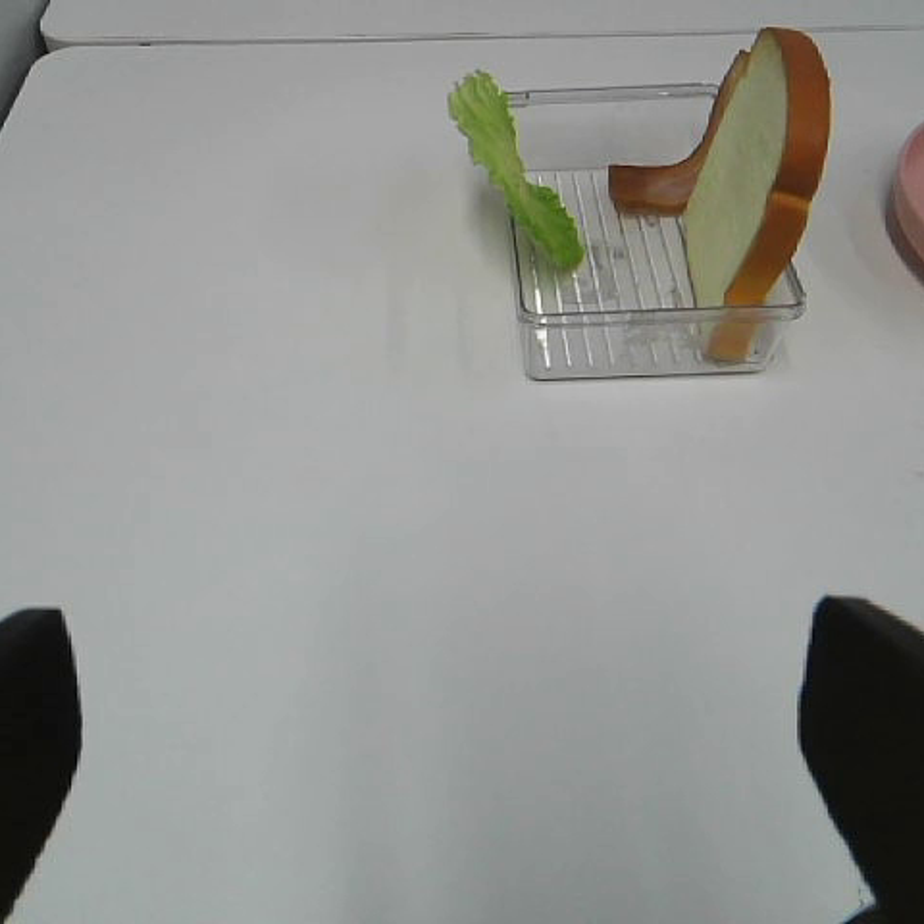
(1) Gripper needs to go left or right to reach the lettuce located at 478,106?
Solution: Right.
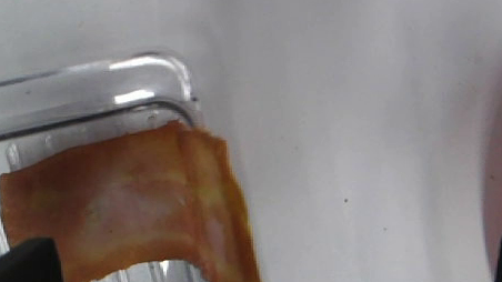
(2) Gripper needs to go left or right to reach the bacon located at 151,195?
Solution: Left.
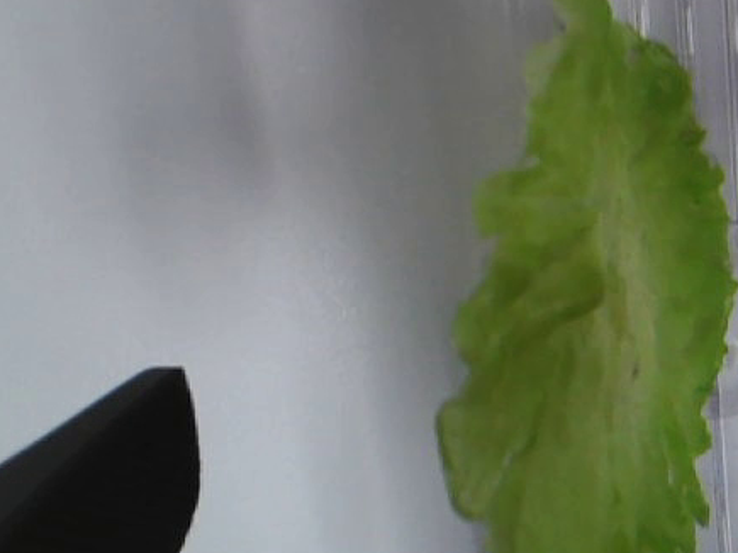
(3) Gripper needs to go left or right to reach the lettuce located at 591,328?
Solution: Right.
